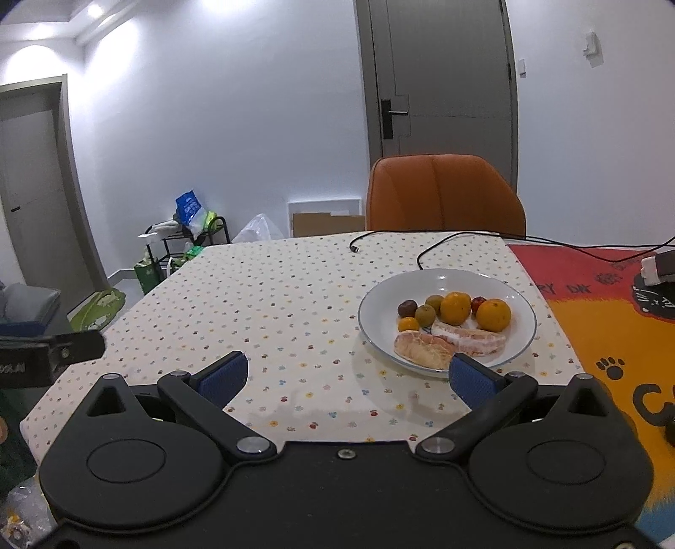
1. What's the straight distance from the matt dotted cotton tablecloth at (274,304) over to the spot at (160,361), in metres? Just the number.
0.192
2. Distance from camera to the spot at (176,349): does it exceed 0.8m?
no
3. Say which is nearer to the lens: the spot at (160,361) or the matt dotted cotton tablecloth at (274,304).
spot at (160,361)
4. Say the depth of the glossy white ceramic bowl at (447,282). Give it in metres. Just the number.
0.426
